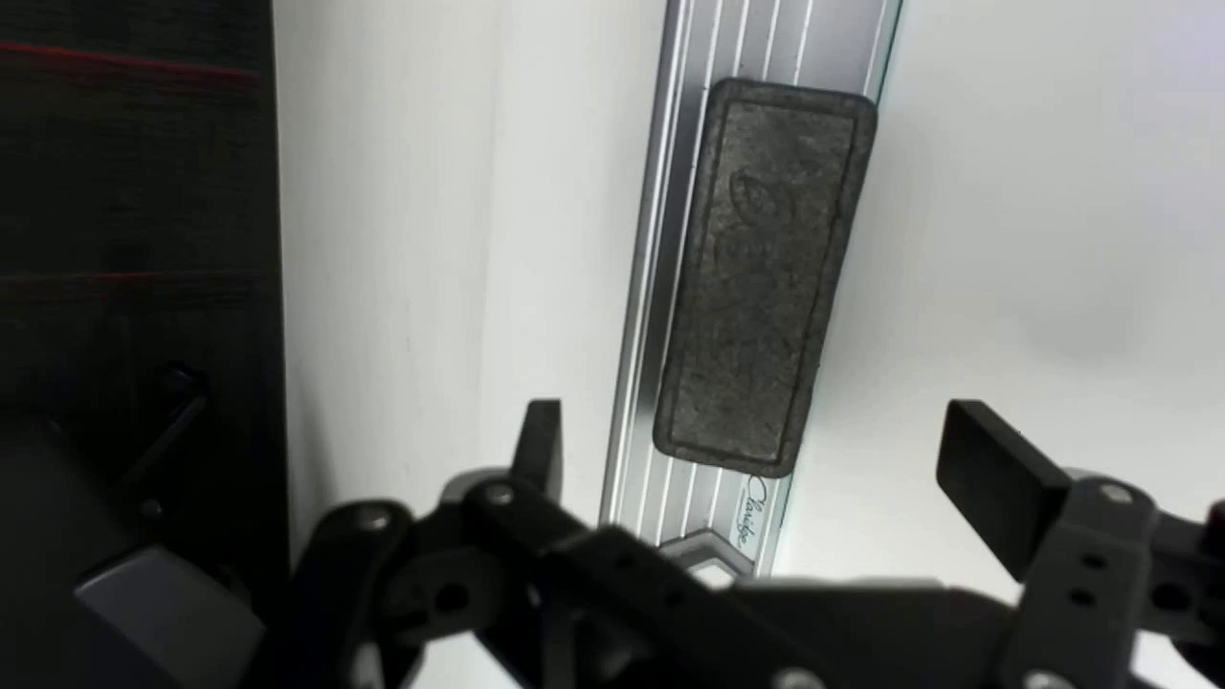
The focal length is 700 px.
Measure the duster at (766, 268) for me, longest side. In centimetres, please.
about 11.8 cm
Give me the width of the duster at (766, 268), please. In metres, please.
about 0.048 m
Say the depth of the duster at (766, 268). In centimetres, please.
about 21.0 cm
